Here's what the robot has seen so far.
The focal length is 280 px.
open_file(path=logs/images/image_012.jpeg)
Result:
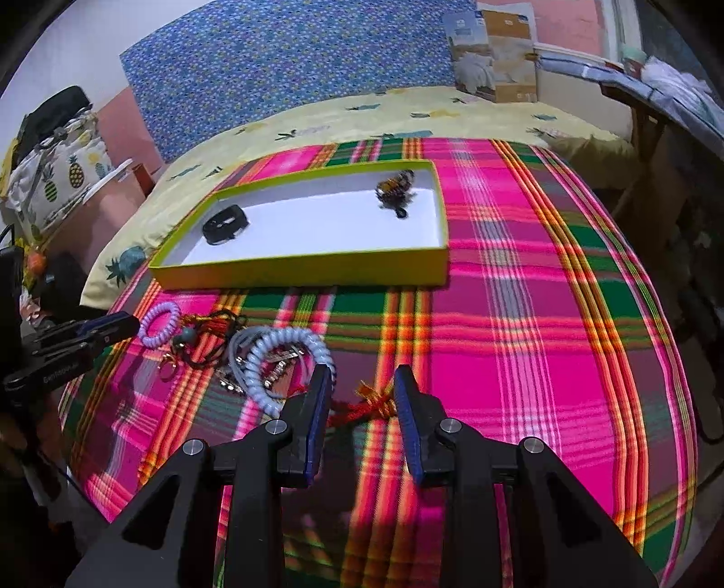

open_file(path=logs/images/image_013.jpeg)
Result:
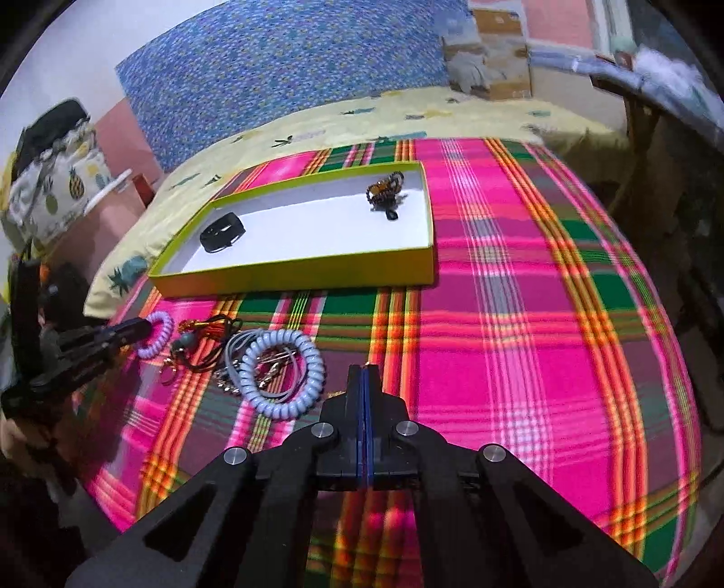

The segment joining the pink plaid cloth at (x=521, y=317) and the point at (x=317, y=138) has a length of 0.891 m.
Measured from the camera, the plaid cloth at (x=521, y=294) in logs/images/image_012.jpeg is 0.171 m away.
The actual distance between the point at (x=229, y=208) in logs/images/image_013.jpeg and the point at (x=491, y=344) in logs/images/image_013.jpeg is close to 0.344 m.
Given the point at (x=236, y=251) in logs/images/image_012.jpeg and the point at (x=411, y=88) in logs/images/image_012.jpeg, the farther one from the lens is the point at (x=411, y=88) in logs/images/image_012.jpeg.
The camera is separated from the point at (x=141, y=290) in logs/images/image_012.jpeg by 0.257 m.
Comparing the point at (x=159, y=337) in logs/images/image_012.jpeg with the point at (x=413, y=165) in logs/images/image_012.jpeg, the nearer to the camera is the point at (x=159, y=337) in logs/images/image_012.jpeg.
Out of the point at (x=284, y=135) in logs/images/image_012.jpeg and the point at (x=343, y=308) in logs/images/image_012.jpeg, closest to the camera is the point at (x=343, y=308) in logs/images/image_012.jpeg.
